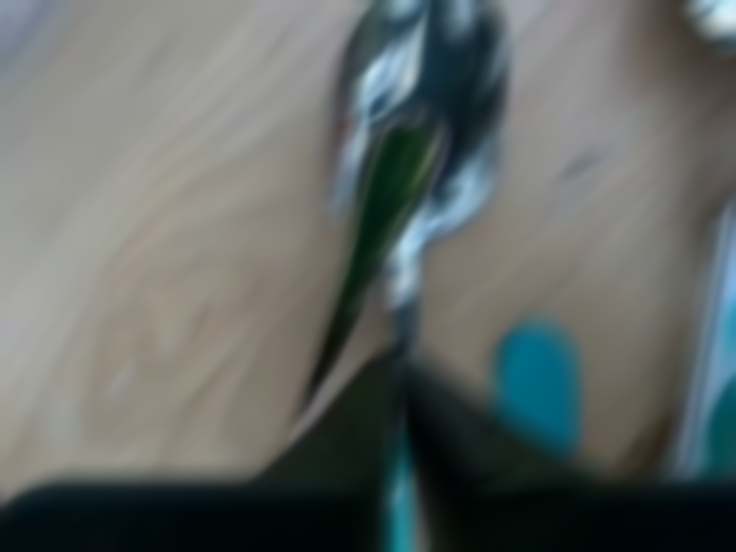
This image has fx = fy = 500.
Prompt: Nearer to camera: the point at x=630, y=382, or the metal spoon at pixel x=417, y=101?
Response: The metal spoon at pixel x=417, y=101 is nearer.

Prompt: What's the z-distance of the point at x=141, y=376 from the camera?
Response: It's 11.7 cm away.

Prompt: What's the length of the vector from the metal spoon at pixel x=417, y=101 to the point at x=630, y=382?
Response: My estimate is 9.1 cm.

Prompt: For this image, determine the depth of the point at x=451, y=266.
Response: Its depth is about 11.9 cm.

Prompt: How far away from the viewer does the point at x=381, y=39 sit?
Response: Close to 9.5 cm.

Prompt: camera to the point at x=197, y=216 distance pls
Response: I'd estimate 11.1 cm.

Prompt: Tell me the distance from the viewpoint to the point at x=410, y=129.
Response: Close to 9.5 cm.

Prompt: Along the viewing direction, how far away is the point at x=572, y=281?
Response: It's about 12.3 cm away.

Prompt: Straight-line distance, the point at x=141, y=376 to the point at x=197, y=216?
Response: 4.1 cm or so.

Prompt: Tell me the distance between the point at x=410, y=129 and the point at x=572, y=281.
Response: Just about 5.8 cm.

